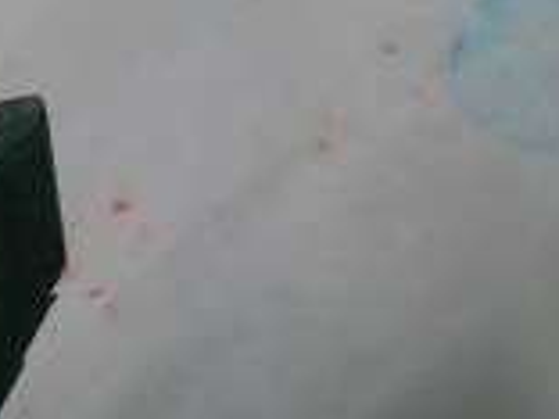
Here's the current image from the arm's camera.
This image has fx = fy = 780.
[INFO] viewer distance to point (374, 141): 16.3 centimetres
[INFO] depth to point (177, 370): 14.6 centimetres
[INFO] point (137, 98) depth estimate: 18.9 centimetres
